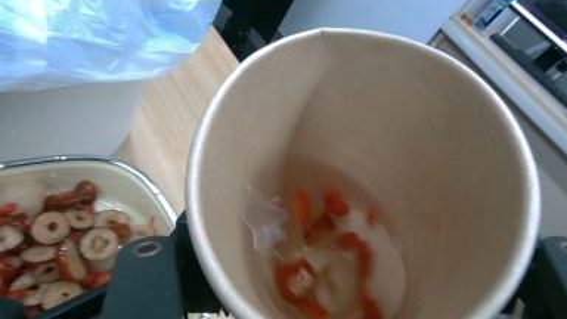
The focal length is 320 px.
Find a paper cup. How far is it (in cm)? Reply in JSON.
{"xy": [349, 111], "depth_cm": 12.3}
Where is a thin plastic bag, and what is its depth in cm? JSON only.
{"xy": [86, 36], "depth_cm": 15.4}
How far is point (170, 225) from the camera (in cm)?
20.4
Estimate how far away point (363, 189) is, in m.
0.152
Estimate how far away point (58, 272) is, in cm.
16.2
